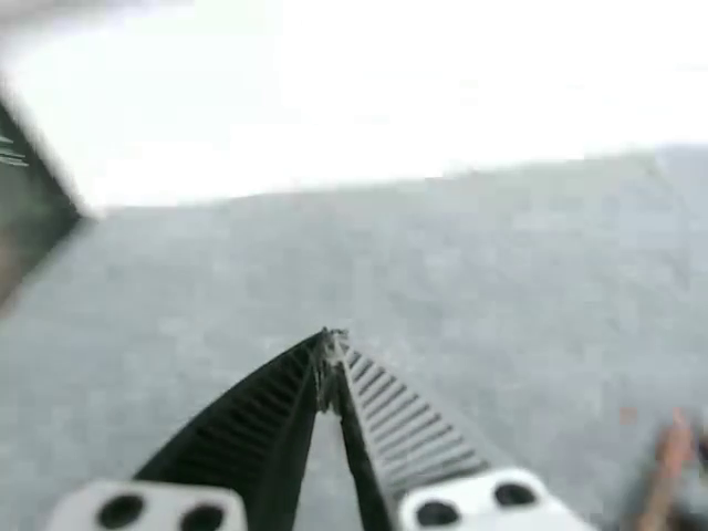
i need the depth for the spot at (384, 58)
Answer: Around 18.7 inches.
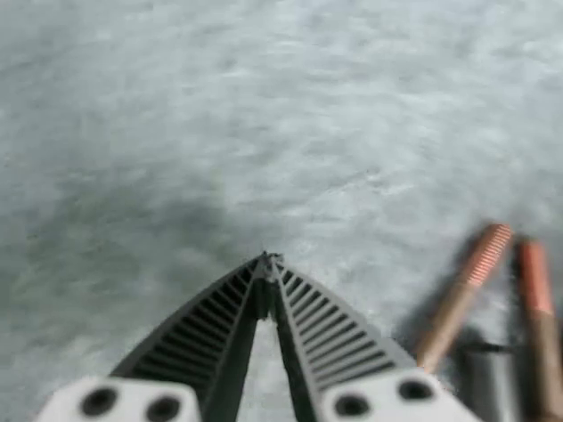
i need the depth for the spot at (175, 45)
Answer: Around 7.1 inches.
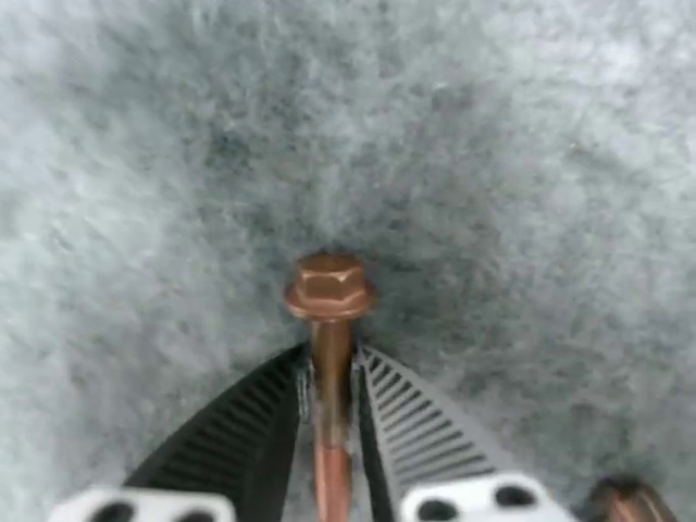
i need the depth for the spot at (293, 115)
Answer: Around 4.3 inches.
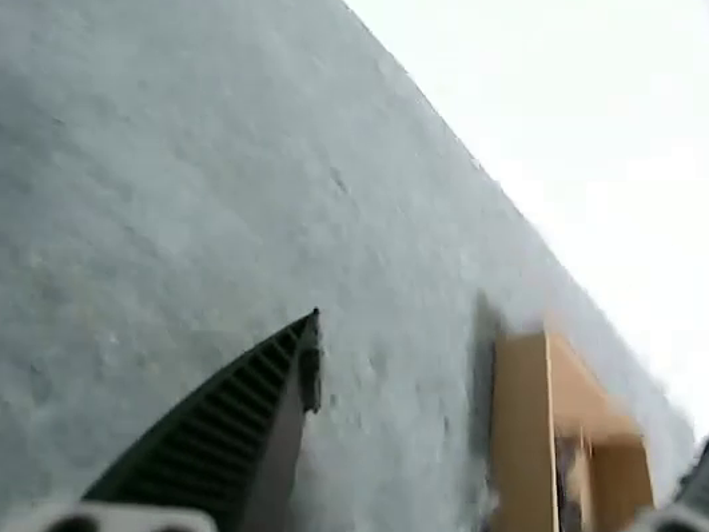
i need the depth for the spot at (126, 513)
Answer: Around 3.0 inches.
